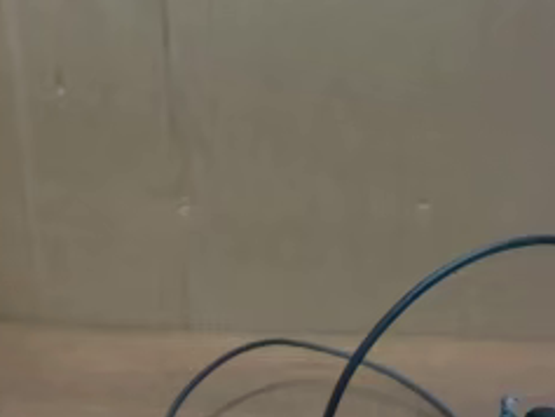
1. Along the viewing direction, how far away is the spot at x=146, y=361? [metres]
The spot at x=146, y=361 sits about 0.619m away.
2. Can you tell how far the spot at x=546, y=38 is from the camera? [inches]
22.8in.
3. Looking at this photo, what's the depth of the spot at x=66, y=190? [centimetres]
Close to 65.9cm.
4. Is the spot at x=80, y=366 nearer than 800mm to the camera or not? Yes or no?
Yes
